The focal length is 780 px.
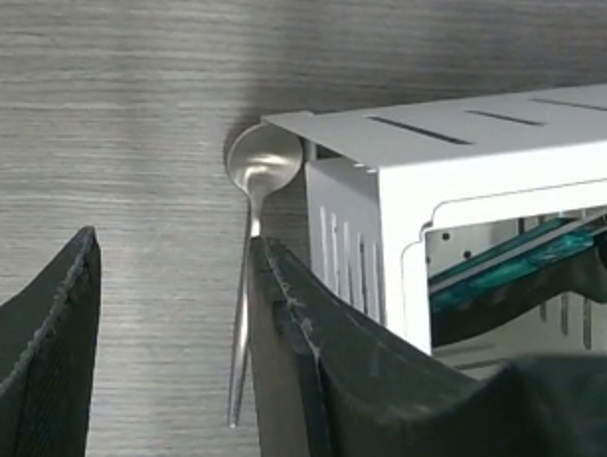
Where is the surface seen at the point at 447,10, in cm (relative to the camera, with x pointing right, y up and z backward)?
(5.9, 8.9, -32.1)

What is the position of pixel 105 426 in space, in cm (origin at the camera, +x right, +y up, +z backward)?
(-8.2, -8.1, -32.1)

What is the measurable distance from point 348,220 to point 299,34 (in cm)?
9.9

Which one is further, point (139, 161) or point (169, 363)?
point (169, 363)

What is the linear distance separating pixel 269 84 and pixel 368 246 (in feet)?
0.37

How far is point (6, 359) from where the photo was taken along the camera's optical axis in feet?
0.28

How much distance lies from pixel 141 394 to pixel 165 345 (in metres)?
0.02

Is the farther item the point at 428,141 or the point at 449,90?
the point at 449,90

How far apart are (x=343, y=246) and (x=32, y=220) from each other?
0.408 ft

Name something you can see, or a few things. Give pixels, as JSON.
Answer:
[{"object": "metal spoon", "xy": [248, 291]}]

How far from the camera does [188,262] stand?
12.39 inches

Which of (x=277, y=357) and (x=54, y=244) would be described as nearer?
(x=277, y=357)

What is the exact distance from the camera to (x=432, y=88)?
1.072 ft

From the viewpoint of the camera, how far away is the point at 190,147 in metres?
0.30

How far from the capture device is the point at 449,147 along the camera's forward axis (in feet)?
0.69

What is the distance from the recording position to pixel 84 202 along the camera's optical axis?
298 mm

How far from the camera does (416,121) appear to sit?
0.886 ft

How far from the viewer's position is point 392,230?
0.19 meters
